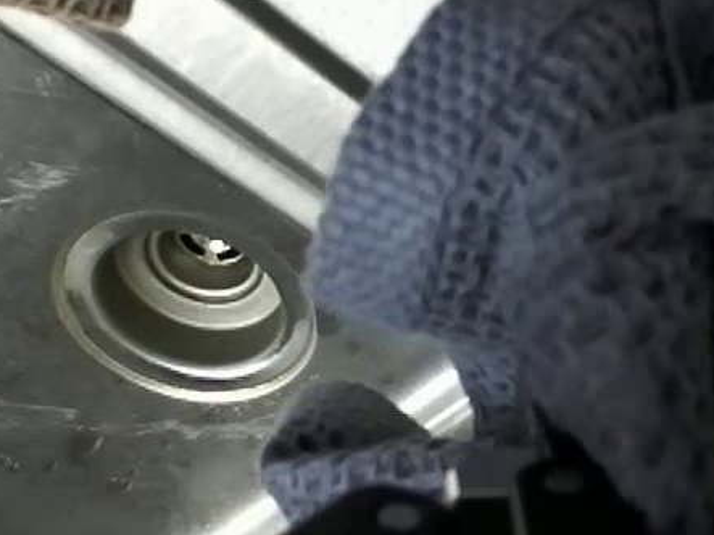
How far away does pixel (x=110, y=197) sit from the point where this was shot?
Looking through the camera, pixel (x=110, y=197) is about 47.5 centimetres away.

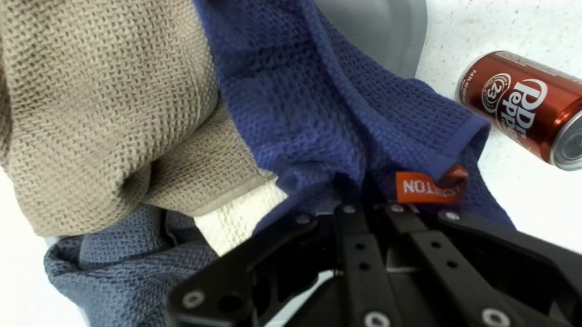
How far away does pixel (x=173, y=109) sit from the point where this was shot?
Looking through the camera, pixel (x=173, y=109) is about 20.5 centimetres away.

